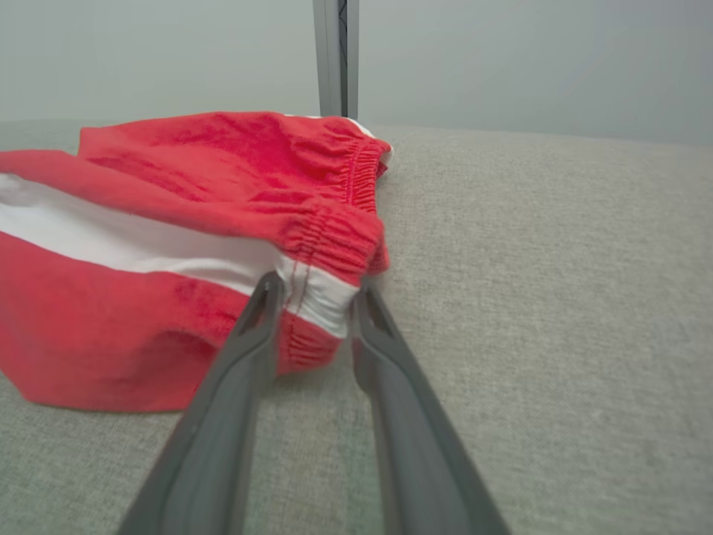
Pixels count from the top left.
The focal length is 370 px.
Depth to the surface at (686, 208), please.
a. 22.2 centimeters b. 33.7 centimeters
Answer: a.
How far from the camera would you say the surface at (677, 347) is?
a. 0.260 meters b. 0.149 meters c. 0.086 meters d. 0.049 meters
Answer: b.
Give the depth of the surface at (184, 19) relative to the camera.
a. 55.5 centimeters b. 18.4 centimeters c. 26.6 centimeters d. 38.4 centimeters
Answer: a.
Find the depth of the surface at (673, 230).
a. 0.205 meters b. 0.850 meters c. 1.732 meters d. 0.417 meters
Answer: a.
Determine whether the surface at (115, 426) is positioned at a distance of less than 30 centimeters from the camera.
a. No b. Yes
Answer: b.
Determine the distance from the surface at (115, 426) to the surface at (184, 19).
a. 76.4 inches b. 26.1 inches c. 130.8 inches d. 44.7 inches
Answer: b.
